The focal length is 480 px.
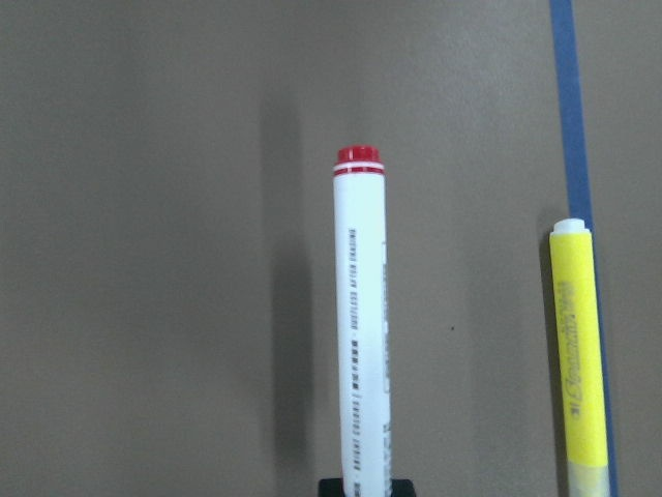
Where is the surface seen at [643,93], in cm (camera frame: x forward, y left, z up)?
(21.3, -13.9, 7.0)

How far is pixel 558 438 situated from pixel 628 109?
0.147 m

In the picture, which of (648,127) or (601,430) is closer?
(601,430)

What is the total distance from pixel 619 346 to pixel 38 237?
0.822ft

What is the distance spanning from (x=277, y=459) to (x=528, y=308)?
12.3 centimetres

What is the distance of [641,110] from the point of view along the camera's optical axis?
0.212 m

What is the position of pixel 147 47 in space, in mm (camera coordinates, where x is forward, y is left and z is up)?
(207, 79, 88)

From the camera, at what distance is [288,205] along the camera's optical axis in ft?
0.672

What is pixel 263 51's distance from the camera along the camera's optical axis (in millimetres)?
208

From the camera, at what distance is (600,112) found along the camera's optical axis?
21.1 cm

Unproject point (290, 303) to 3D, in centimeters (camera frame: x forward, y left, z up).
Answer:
(20.3, 1.7, -2.3)

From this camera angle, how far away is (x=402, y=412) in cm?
20.1

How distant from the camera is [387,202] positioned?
206 mm

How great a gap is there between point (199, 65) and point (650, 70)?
20.0cm

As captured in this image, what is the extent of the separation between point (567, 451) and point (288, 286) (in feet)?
0.449

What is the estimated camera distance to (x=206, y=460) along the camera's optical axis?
0.650ft

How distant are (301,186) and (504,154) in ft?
0.293

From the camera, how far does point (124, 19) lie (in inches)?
8.16

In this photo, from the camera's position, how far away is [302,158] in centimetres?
20.6
